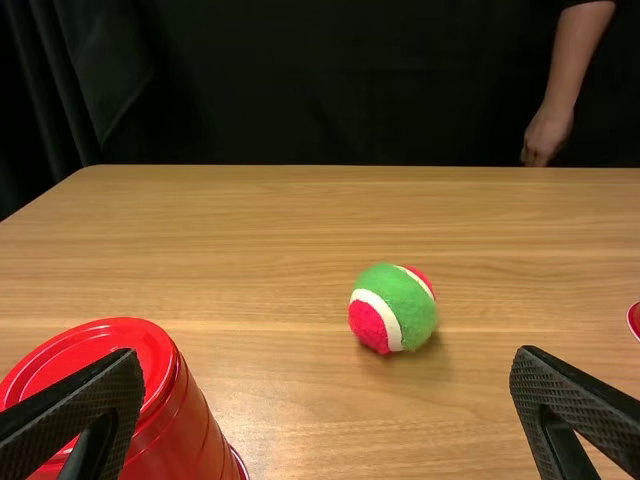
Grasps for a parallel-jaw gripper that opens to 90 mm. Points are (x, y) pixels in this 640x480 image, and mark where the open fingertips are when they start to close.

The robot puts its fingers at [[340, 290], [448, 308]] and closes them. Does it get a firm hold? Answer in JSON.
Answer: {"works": true}

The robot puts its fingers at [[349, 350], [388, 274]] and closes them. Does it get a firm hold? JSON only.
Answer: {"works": true}

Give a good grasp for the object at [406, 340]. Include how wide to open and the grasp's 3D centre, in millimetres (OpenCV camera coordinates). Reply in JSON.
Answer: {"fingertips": [[335, 304], [452, 321]], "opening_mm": 85, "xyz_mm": [51, 55, 285]}

